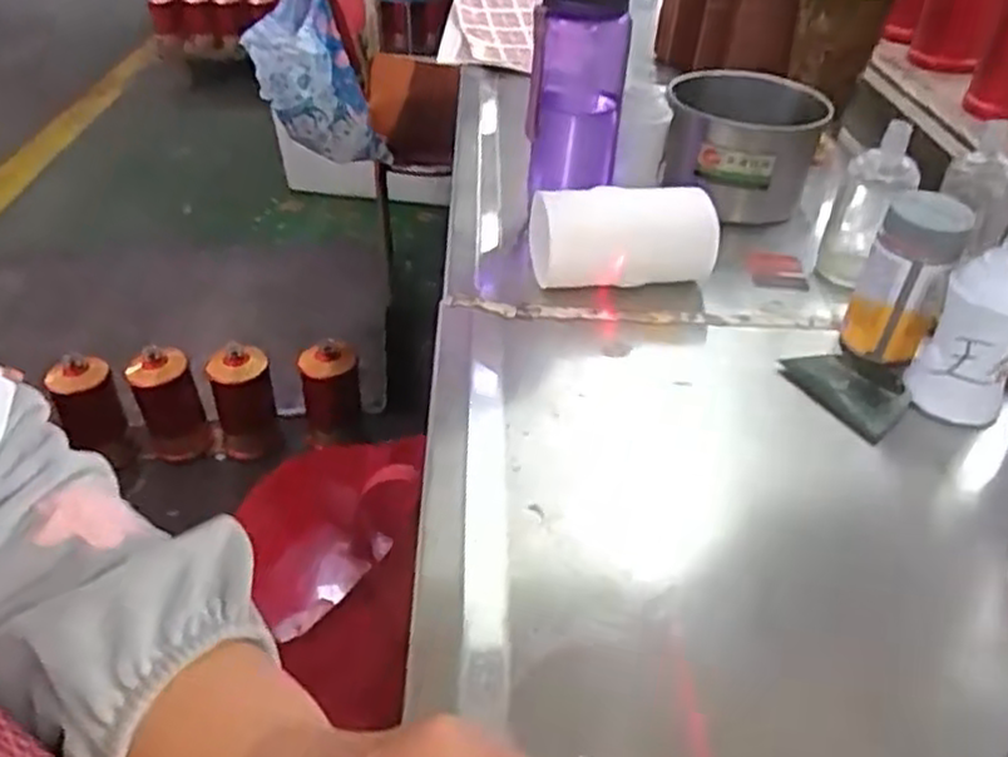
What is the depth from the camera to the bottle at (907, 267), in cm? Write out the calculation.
Opposite edges: (942, 193), (873, 361)
Actual span across the line of sight ≈ 12.1 cm
Span in pixels = sqrt((942 - 873)^2 + (361 - 193)^2) = 182 px
Focal length ≈ 820 px
Distance from the camera = focal length * actual span / span in pixels = 820 * 12.1 / 182 = 54.5 cm
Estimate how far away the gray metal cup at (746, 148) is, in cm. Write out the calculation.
Opposite edges: (669, 124), (830, 123)
Actual span across the line of sight ≈ 14.7 cm
Span in pixels = sqrt((830 - 669)^2 + (124 - 123)^2) = 161 px
Distance from the camera = focal length * actual span / span in pixels = 820 * 14.7 / 161 = 74.9 cm
